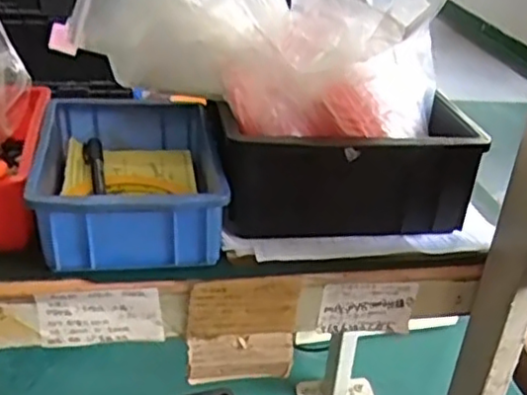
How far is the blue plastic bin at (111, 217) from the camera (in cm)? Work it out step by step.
Edge pixels: (24, 189), (229, 189)
Real size: about 15.9 cm
Apparent size = 229 - 24 = 205 px
Focal length: about 670 px
Depth = focal length * real size / apparent size = 670 * 15.9 / 205 = 52.0 cm
